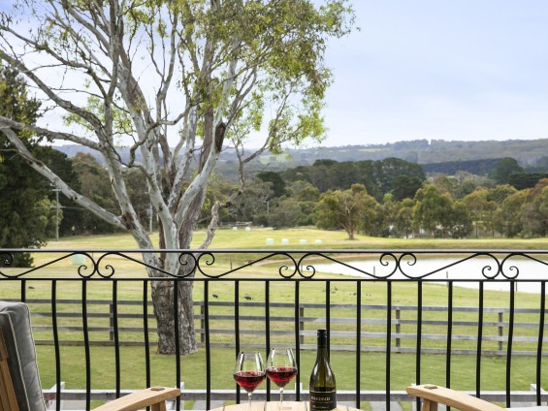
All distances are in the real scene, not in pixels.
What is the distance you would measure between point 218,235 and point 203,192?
1674 millimetres

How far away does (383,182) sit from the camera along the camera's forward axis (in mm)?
16150

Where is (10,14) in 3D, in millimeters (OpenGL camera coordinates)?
(-4835, 3514, -13403)

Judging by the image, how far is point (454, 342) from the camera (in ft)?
59.9

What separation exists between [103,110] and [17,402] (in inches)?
496

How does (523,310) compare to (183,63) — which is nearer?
(183,63)

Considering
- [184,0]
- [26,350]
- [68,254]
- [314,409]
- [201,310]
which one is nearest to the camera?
[26,350]

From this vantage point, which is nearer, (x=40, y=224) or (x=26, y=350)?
(x=26, y=350)

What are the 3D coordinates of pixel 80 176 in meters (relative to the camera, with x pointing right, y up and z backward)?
(-4.16, 0.61, -15.61)

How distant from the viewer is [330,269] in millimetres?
17787

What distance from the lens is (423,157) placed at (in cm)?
1697

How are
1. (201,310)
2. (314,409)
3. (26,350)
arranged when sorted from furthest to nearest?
(201,310)
(314,409)
(26,350)

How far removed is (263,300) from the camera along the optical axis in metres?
17.5

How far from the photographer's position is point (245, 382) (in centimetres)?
204

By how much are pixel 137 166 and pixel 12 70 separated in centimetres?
323

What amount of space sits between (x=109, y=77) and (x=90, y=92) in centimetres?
57

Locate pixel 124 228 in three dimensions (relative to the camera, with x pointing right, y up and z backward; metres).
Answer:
(-2.99, -0.46, -14.44)

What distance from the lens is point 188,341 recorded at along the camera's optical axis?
15094 millimetres

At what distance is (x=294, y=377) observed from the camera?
2.11 meters

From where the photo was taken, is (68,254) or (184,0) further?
(184,0)

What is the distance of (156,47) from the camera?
537 inches

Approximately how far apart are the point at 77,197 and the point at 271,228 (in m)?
4.23

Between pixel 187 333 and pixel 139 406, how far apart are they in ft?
43.5
